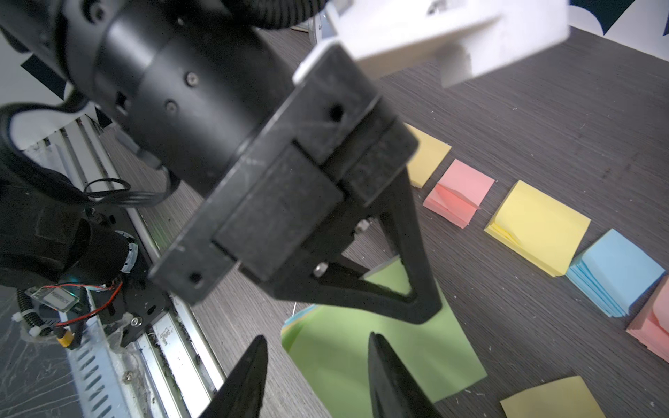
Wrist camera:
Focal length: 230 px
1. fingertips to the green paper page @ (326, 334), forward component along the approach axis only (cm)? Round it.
1
